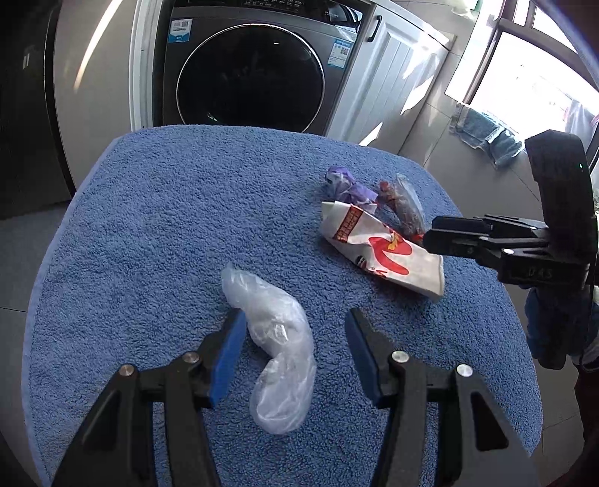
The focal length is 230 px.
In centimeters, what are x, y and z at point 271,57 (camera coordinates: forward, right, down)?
(50.1, -7.5, -58.0)

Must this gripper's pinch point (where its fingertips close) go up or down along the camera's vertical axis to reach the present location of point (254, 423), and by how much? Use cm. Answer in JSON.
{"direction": "down", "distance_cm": 6.4}

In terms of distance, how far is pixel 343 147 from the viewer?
353 mm

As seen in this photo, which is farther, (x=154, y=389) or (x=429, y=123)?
(x=429, y=123)

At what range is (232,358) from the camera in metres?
0.088

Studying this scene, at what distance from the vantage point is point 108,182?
7.26 inches

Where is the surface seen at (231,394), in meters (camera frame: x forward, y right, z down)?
(0.113, -0.038, 0.083)

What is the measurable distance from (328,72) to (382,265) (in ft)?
2.400

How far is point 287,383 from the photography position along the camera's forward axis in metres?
0.084

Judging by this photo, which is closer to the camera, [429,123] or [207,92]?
[207,92]

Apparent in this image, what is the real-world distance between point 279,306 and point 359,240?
0.099 m

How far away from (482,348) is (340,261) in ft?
0.639

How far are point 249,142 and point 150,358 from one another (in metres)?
0.280

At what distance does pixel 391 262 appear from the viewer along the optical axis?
19.0 cm

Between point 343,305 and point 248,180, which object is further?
point 248,180

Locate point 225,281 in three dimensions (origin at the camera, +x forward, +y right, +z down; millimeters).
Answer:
(140, -45, 18)

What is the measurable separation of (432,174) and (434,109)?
0.304m

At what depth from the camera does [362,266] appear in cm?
19.2

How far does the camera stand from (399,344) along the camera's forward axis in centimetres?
16.0

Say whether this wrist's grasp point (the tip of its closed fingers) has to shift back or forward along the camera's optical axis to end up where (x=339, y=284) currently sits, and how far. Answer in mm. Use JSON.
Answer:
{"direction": "forward", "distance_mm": 53}

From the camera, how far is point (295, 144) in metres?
0.314

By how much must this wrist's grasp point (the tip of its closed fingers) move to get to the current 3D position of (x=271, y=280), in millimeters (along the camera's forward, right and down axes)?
(39, -18, -14)

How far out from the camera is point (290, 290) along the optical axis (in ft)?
0.549

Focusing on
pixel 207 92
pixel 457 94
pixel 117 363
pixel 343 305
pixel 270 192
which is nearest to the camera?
pixel 117 363

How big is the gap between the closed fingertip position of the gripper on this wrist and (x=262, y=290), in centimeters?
2.3

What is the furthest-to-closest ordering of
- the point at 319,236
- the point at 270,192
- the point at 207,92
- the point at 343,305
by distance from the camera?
the point at 207,92
the point at 270,192
the point at 319,236
the point at 343,305

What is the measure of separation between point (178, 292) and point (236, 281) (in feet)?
0.157
